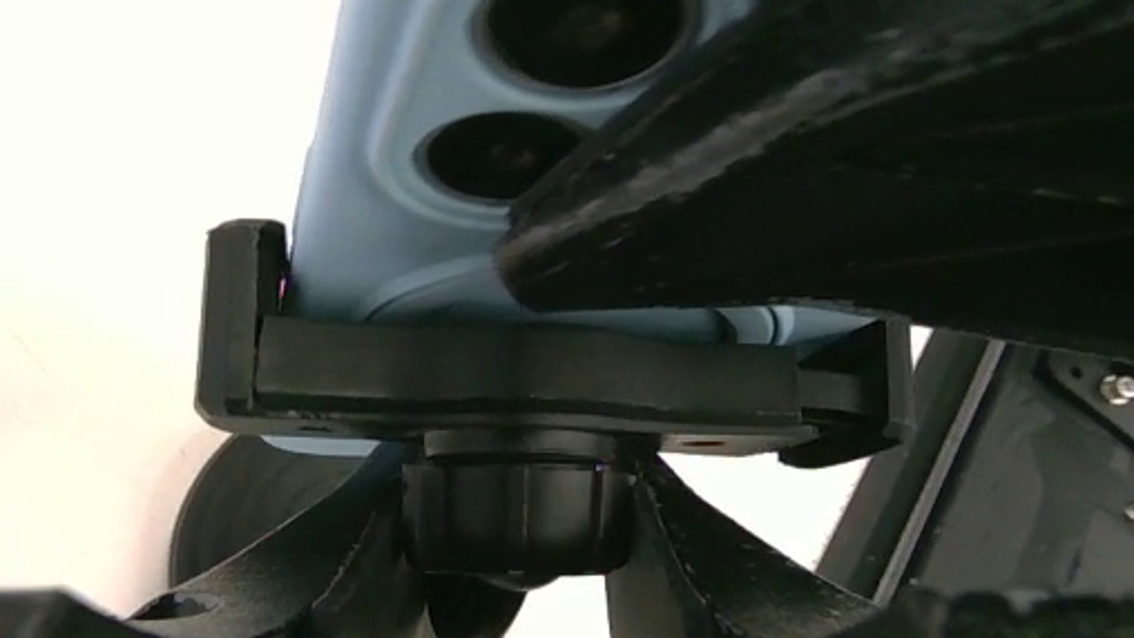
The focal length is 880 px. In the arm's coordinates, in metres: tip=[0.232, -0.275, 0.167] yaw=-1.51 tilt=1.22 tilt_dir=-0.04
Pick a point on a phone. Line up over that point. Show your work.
Phone: at (478, 126)
Where the gripper would land: (517, 440)
Error right in the picture ≈ -0.024 m
Error up in the picture ≈ 0.010 m
Picture right, in the arm's axes = (cos(yaw), sin(yaw)) = (cos(-1.51), sin(-1.51)) = (0.061, -0.998)
Picture up, in the arm's axes = (-sin(yaw), cos(yaw)) = (0.998, 0.061)
Move = error right * picture right + error up * picture up = -0.024 * (0.061, -0.998) + 0.010 * (0.998, 0.061) = (0.009, 0.025) m
Goal = tip + move = (0.232, -0.275) + (0.009, 0.025) = (0.241, -0.250) m
Distance to move = sqrt(0.009^2 + 0.025^2) = 0.027 m
Lined up before moving (within 0.02 m)? 0.027 >= 0.02, so no
